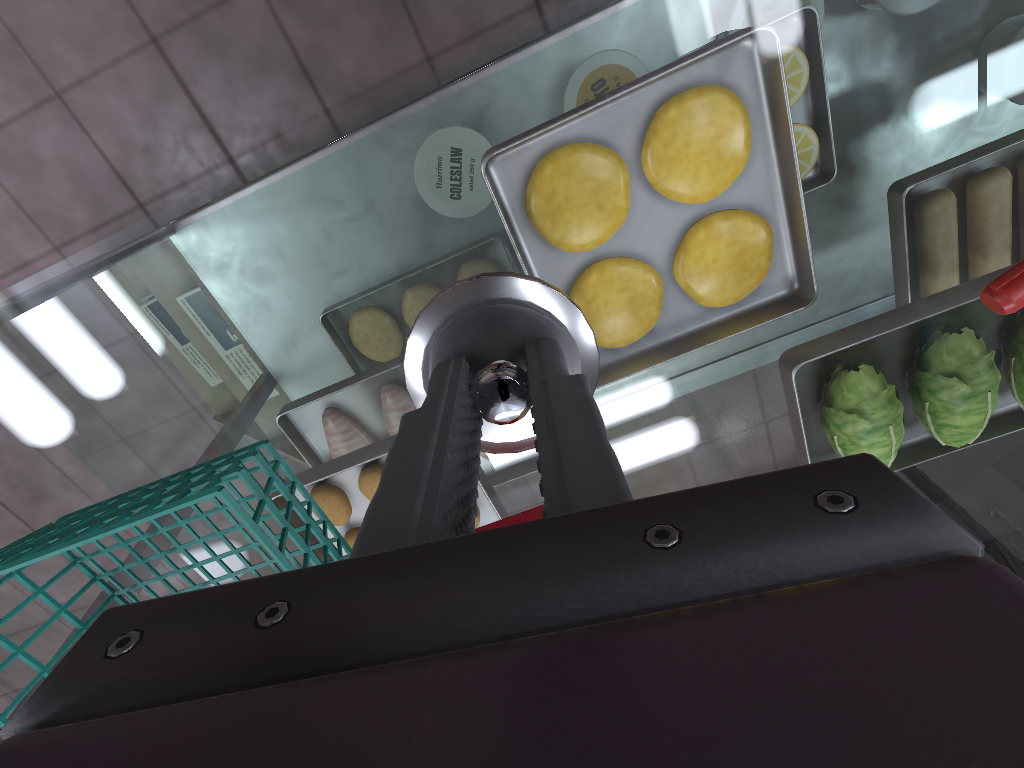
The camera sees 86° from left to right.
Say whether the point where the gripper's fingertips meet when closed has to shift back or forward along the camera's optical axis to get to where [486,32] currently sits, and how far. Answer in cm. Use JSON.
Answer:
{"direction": "forward", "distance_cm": 115.1}

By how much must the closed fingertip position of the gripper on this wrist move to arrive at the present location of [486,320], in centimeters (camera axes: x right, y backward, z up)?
(-0.5, 0.9, 1.9)

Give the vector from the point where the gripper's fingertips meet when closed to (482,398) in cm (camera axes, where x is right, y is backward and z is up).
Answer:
(-0.6, 1.7, -0.5)

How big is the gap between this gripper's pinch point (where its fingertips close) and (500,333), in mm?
17

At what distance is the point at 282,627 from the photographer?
0.223 ft

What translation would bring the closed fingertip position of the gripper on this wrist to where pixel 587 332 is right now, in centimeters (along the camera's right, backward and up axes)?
(2.8, 0.3, 1.6)

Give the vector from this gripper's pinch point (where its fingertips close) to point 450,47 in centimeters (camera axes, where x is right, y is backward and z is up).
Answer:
(-14.8, -116.2, 82.6)

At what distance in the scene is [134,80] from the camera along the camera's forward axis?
1.35m

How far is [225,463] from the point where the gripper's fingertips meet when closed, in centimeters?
17.0

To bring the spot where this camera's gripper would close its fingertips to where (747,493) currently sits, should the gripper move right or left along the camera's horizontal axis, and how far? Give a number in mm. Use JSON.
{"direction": "right", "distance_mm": 33}

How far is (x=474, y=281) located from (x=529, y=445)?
0.06m

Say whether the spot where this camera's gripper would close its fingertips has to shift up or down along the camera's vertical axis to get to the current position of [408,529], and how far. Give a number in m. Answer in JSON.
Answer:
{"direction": "down", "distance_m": 0.027}

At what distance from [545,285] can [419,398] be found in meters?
0.06

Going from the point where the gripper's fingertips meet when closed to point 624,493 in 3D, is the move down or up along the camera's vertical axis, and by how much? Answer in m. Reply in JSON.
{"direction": "down", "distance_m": 0.020}

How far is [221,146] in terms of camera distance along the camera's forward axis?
4.695 ft

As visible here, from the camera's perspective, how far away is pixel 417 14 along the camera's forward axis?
1.31m

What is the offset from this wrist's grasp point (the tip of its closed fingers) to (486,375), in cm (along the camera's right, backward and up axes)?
(-0.5, 1.9, 0.2)

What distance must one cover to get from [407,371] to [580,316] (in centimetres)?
6.1

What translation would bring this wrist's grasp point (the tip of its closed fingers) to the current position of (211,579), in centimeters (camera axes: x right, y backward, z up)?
(-18.5, -15.7, -12.3)

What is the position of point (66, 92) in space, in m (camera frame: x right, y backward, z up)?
(-1.101, -1.355, 0.720)
